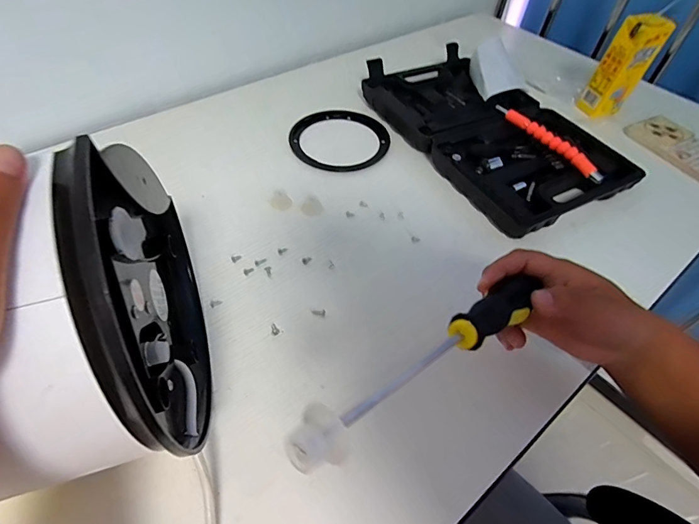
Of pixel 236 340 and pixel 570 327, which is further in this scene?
pixel 236 340

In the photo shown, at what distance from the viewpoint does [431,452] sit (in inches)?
12.11

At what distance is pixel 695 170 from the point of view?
1.833 ft

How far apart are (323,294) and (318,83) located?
46.6 centimetres

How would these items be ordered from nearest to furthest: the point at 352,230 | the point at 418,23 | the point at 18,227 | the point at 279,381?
the point at 18,227
the point at 279,381
the point at 352,230
the point at 418,23

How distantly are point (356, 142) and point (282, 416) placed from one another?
37.3 cm

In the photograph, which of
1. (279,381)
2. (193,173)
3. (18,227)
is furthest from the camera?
(193,173)

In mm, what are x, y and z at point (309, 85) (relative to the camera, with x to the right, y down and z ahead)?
(-69, -306, 708)

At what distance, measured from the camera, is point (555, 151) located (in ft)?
1.68

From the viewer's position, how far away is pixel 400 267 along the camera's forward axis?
0.42 metres

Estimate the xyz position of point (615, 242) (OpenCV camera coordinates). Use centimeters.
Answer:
(51.4, -3.8, 79.2)

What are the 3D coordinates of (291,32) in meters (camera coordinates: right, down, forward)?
(-0.196, -0.783, 1.396)

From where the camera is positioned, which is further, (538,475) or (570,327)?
(538,475)

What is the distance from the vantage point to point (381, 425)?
0.31 m

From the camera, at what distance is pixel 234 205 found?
474 millimetres

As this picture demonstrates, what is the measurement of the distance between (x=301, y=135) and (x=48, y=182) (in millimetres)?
418

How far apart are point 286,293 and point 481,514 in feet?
1.05

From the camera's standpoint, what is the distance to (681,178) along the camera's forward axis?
1.898 ft

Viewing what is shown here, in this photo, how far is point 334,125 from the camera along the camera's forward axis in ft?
1.89

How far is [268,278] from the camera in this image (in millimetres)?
405

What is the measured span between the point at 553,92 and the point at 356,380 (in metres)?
0.63

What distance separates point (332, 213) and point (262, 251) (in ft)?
0.31

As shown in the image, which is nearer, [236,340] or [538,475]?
[236,340]
